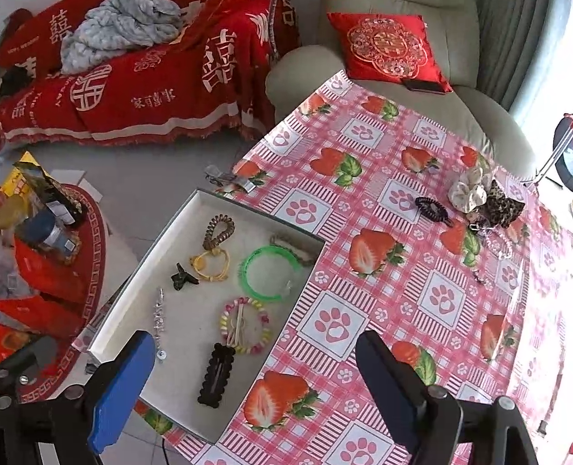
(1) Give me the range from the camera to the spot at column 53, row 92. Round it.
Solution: ~98 cm
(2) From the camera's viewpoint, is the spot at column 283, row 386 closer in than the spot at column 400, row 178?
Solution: yes
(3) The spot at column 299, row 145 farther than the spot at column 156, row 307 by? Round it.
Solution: ~17 cm
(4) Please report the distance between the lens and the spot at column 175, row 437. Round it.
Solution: ~26 cm
